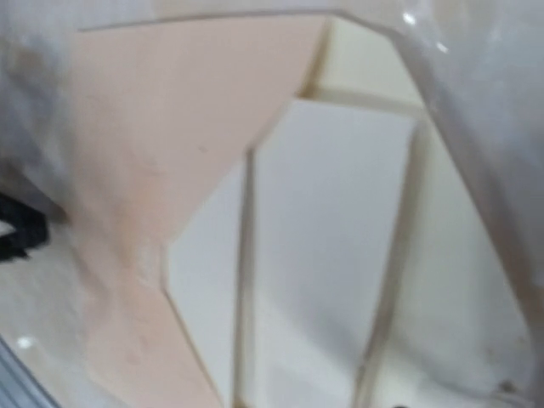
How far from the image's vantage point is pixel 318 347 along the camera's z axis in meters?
0.13

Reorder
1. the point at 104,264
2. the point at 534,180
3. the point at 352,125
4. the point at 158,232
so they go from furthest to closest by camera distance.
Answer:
the point at 104,264
the point at 158,232
the point at 352,125
the point at 534,180

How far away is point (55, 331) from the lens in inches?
8.39

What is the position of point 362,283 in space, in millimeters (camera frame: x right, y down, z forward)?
(26, 22, 118)

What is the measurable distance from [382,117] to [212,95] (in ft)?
0.18

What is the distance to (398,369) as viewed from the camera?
0.12 m

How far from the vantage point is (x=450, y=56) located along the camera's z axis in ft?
0.31

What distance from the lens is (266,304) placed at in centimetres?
13.7

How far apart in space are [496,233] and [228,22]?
0.312 feet

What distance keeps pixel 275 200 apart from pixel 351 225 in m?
0.02

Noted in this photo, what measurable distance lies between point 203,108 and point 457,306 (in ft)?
0.31

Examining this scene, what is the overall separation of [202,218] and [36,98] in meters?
0.11

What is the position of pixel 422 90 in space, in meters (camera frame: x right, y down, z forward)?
(0.037, -0.028, 0.100)

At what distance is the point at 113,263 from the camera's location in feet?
0.57

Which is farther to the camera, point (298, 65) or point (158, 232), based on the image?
point (158, 232)

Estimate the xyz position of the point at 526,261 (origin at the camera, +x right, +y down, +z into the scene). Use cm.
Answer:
(6.2, 1.4, 9.4)

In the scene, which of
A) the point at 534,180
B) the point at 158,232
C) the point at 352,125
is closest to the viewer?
the point at 534,180

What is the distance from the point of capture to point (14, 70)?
191mm

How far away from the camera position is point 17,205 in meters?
0.17

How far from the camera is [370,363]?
0.397 ft

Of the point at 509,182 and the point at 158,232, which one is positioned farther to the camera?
the point at 158,232

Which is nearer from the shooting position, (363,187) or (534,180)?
(534,180)

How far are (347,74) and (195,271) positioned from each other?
8.4 centimetres
